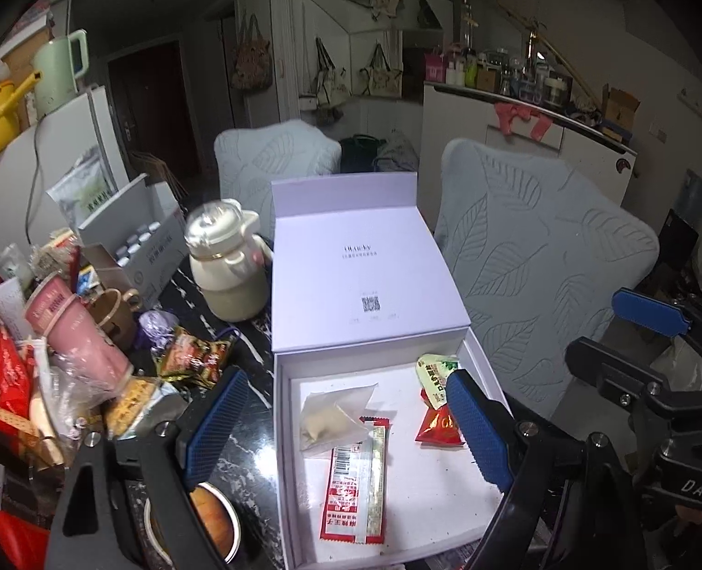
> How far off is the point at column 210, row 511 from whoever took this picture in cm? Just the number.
15.2
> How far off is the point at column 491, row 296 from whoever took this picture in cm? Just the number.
48.8
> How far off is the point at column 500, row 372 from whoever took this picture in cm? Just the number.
48.9
